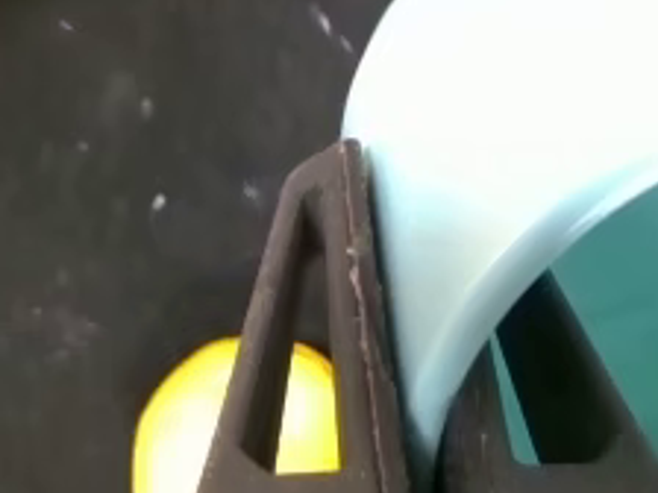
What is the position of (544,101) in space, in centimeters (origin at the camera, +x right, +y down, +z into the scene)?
(1.9, -1.3, 8.4)

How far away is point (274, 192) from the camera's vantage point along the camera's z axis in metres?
0.291

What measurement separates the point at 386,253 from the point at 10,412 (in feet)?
0.719

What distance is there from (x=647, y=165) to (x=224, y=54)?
22.6 cm

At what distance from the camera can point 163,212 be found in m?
0.284

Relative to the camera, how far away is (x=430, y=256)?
0.272ft

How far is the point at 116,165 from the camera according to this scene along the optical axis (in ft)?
0.917

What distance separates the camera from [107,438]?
289 millimetres

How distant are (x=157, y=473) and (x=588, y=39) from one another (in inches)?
7.74

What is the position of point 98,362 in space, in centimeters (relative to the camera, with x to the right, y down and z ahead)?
(-7.0, 3.5, 28.6)

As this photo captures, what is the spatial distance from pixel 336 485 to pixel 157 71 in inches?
8.84

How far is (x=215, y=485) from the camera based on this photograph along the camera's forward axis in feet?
0.240

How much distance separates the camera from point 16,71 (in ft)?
0.884

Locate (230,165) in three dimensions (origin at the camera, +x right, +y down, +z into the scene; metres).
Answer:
(-0.030, -0.025, 0.287)

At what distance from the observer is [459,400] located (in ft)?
0.254

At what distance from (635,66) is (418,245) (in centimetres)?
2.4

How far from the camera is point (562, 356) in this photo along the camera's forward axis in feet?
0.279
